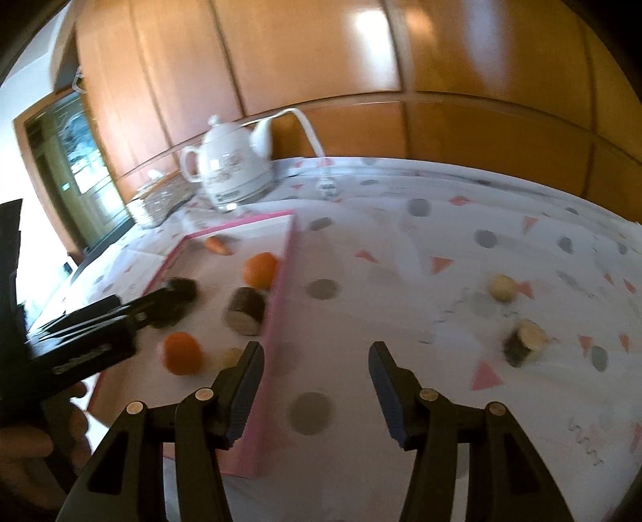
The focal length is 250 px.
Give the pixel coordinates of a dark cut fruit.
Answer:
(526, 341)

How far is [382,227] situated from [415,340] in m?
0.160

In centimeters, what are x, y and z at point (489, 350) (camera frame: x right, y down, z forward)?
(14.0, 5.7, 15.7)

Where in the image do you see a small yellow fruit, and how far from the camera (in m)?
(502, 287), 0.182 m

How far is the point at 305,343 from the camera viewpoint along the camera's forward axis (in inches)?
7.81

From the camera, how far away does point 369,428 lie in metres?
0.138

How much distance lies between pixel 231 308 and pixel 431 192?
33.5 centimetres

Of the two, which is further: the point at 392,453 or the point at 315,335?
the point at 315,335

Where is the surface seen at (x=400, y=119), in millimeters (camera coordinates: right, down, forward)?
(157, -296, 366)

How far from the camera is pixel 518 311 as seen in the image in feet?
0.571

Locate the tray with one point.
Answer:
(281, 289)

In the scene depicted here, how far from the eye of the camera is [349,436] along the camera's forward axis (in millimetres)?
136

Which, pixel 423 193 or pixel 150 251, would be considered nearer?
pixel 423 193

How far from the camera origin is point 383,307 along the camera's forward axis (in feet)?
0.693

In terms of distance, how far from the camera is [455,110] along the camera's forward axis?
303 millimetres

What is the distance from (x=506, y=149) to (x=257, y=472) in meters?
0.550

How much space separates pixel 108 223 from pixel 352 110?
13.659ft

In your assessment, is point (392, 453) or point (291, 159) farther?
point (291, 159)

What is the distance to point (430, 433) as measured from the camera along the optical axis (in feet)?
0.181

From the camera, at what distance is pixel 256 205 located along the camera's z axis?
405 mm
